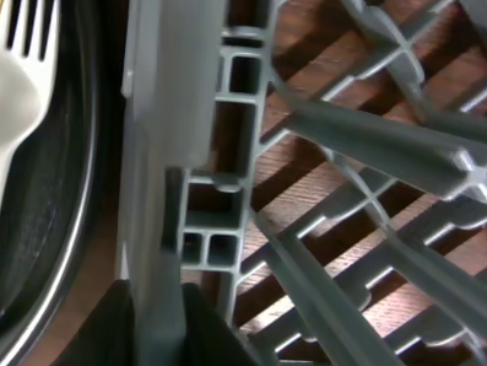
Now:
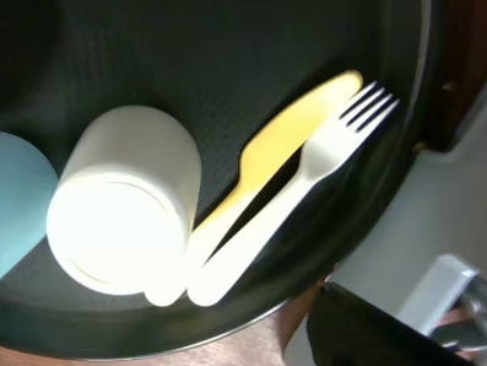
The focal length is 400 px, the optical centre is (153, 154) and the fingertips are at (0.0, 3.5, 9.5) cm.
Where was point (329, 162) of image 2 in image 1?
[19, 116]
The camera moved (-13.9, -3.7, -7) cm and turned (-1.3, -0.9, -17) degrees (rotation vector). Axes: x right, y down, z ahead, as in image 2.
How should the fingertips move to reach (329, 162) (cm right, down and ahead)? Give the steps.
Match in image 1: (19, 116)
Lens distortion: small
Corrected for the turn = (19, 116) rotated by (1.3, 0.9, 17) degrees = (44, 71)
Disparity in x = 44 - 329 = -285 px
Pixels from centre = 44 - 153 = -109 px
Depth = (focal length * move right - pixels from centre * move ahead) / disparity = (400 * (-13.9) - (-109) * (-7)) / (-285) = (-5560 - 763) / (-285) = -6323 / (-285) = 22.2 cm
Right of the camera = (x - centre x) * depth / focal length = (329 - 153) * 22.2 / 400 = 9.8 cm
Down from the camera = (y - centre y) * depth / focal length = (162 - 154) * 22.2 / 400 = 0.4 cm
From the fingertips = (right, down, depth) - fingertips = (9.8, 0.4, 22.2) - (0.0, 3.5, 9.5) = (9.8, -3.1, 12.7) cm
Between the fingers? no
